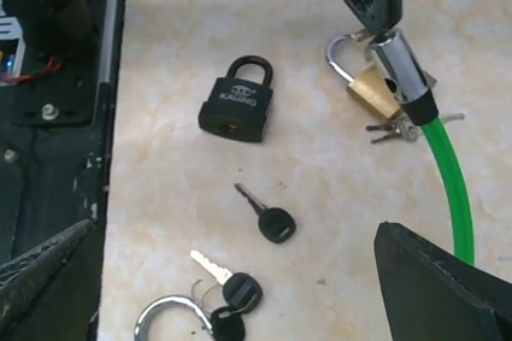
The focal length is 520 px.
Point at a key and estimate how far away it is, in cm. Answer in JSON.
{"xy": [276, 223], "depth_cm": 40.9}
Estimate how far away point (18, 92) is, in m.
0.464
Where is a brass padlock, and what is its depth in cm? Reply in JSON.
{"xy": [368, 90], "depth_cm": 46.2}
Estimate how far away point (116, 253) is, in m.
0.404
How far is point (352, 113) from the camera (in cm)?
46.8
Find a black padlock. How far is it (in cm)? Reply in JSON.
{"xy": [233, 112], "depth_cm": 43.5}
